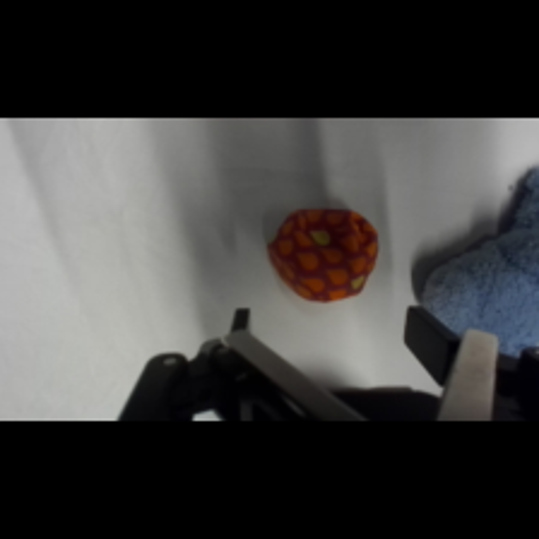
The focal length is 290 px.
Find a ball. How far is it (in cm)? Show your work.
Pixel: (323, 253)
Opposite edges: (270, 256), (376, 256)
Size in the image = 376 - 270 = 106 px
Physical size ~ 6.6 cm
Depth = focal length * physical size / size in the image = 290 * 6.6 / 106 = 18.1 cm
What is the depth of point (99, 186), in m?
0.207
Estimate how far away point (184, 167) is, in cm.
20.7
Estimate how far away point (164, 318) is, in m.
0.231
